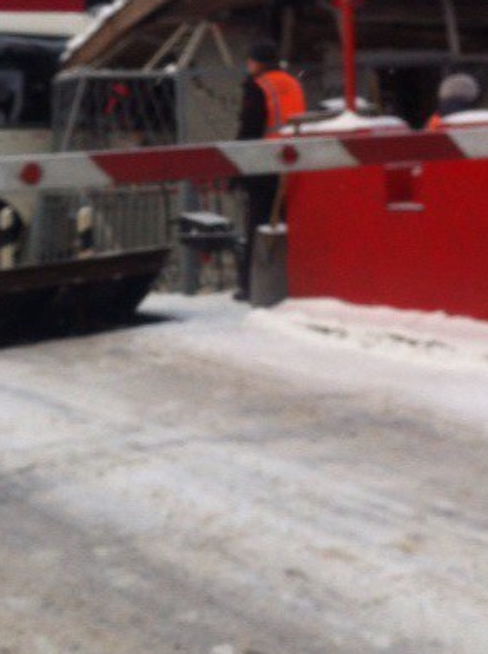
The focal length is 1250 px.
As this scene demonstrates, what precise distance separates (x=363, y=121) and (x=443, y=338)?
136 cm

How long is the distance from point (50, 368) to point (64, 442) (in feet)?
5.28

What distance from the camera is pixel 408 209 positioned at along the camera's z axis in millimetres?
6912

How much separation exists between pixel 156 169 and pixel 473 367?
242cm

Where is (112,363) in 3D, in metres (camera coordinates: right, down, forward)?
(-0.70, 0.19, 6.61)

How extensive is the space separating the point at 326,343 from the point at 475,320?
2.79 ft

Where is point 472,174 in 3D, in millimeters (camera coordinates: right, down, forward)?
(1178, -793, 6592)

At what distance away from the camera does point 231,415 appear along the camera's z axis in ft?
17.6

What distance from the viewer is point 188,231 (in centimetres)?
864

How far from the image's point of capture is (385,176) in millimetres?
7085

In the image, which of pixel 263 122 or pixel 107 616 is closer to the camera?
pixel 107 616

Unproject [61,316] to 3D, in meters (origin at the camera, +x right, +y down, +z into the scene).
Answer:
(-1.11, -0.06, 7.52)

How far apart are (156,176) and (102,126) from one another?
27.1ft

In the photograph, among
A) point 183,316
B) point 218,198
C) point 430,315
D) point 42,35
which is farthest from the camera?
point 42,35

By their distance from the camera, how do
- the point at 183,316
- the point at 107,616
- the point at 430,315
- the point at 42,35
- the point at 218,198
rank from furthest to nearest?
the point at 42,35 > the point at 218,198 > the point at 183,316 > the point at 430,315 > the point at 107,616

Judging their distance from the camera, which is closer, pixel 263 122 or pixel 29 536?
pixel 29 536

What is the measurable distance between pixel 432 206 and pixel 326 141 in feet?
7.00

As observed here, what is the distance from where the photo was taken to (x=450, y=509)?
406 cm

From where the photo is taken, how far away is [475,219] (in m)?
6.59

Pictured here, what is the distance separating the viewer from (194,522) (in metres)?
3.90

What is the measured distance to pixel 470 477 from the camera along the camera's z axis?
4439 mm

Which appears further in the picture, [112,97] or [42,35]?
[42,35]

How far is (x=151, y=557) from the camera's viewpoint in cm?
360
